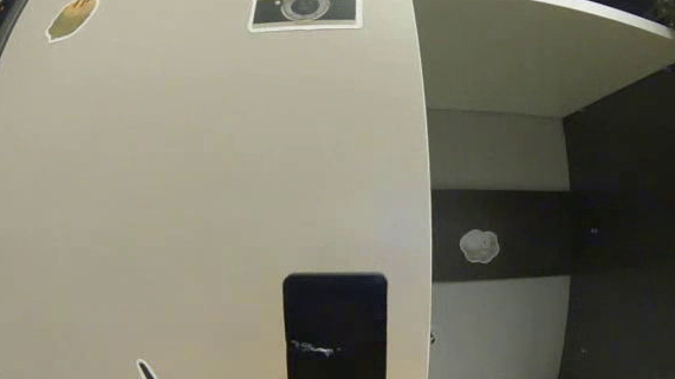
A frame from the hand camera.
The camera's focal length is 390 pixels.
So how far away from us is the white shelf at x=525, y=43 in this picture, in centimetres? The camera is separated from the white shelf at x=525, y=43 by 25.8 cm.
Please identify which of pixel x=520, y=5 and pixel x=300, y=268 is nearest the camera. Out of pixel x=520, y=5 and pixel x=300, y=268, closest to the camera is pixel x=300, y=268.
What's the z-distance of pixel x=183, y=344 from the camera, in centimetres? The depth at pixel x=183, y=344 is 13.4 cm.
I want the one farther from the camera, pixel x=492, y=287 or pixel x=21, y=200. Checking pixel x=492, y=287 against pixel x=21, y=200, the farther from the camera turns out to be pixel x=492, y=287.
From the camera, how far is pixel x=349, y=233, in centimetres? Pixel x=349, y=233 lies at roughly 13.9 cm from the camera.
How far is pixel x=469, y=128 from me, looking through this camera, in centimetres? The photo places pixel x=469, y=128 at a depth of 45.7 cm.
